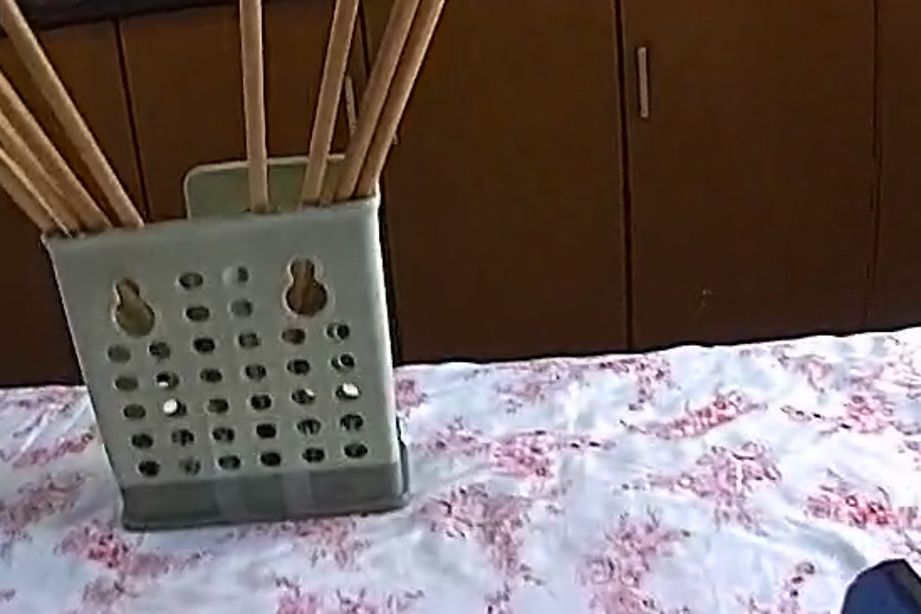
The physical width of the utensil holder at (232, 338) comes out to 12.6 centimeters.
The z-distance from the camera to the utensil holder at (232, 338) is 40.0 centimeters.
